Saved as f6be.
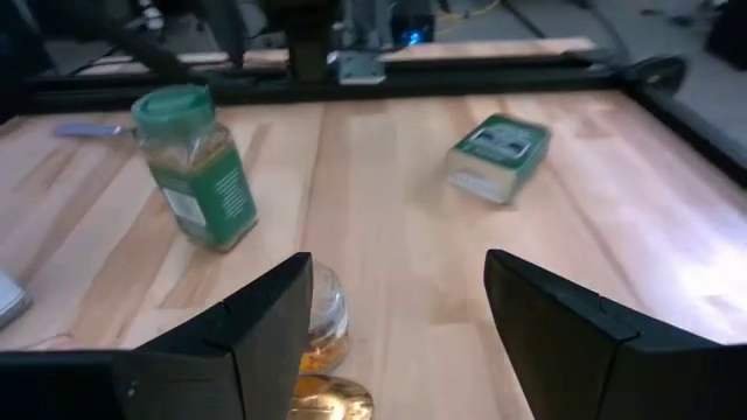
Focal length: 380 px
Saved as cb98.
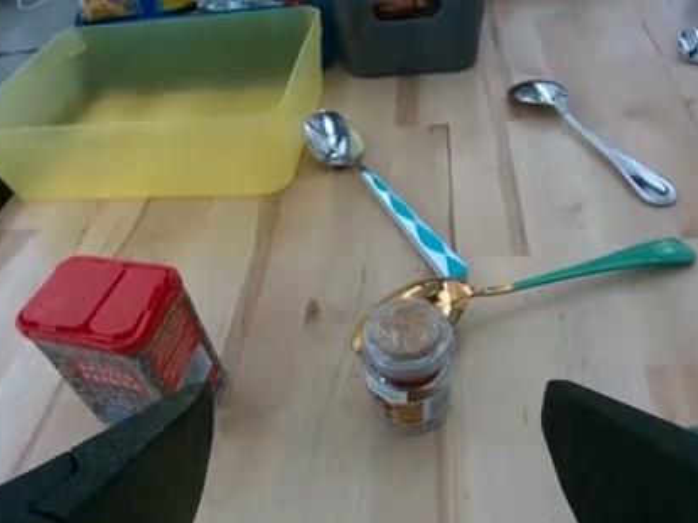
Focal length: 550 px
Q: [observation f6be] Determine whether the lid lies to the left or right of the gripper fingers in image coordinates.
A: left
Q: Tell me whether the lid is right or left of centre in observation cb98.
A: left
